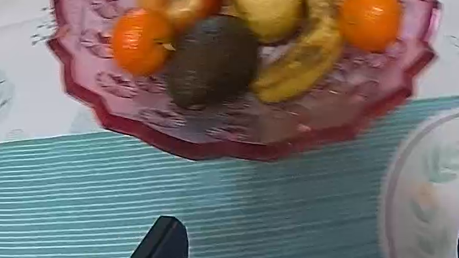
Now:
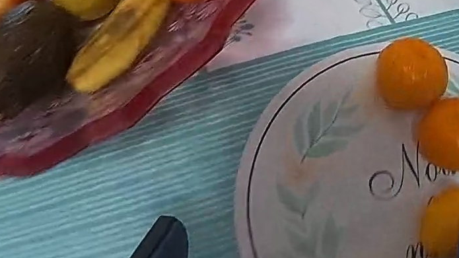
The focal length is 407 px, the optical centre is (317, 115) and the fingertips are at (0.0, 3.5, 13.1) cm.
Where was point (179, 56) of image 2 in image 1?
[362, 94]
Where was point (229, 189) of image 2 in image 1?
[374, 197]
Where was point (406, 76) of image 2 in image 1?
out of view
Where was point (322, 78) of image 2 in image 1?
[444, 126]
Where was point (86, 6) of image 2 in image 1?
[274, 32]
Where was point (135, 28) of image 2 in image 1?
[319, 62]
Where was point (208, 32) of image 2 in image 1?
[398, 83]
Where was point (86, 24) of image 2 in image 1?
[261, 44]
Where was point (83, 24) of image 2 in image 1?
[260, 43]
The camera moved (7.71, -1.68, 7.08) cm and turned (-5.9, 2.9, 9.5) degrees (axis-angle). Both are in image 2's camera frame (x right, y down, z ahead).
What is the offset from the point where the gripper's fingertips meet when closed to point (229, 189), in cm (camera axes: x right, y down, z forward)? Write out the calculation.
Match in image 1: (374, 197)
Lens distortion: small
Corrected for the turn = (374, 197) rotated by (5.9, -2.9, -9.5) degrees = (362, 145)
Shift in x = 362 - 229 = 133 px
Pixels from centre = 362 - 317 = 45 px
Depth = (focal length * move right - pixels from centre * move ahead) / shift = (407 * 7.71 - 45 * 7.08) / 133 = (3137.97 - 318.6) / 133 = 2819.37 / 133 = 21.2 cm
Right of the camera ≈ -4.7 cm
Down from the camera ≈ 4.0 cm
From the fingertips = (right, down, depth) - fingertips = (-4.7, 4.0, 21.2) - (0.0, 3.5, 13.1) = (-4.7, 0.5, 8.1) cm
If I closed now, would that point be between the fingertips? no
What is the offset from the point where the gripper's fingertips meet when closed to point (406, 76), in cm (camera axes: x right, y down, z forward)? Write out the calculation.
Match in image 1: out of view, so can't triangulate
Depth ≈ 20.9 cm
Right of the camera = (x - centre x) * depth / focal length = (406 - 317) * 20.9 / 407 = 4.6 cm
Down from the camera = (y - centre y) * depth / focal length = (76 - 115) * 20.9 / 407 = -2.0 cm
From the fingertips = (right, down, depth) - fingertips = (4.6, -2.0, 20.9) - (0.0, 3.5, 13.1) = (4.6, -5.5, 7.8) cm
If I closed now, would that point be between the fingertips? no
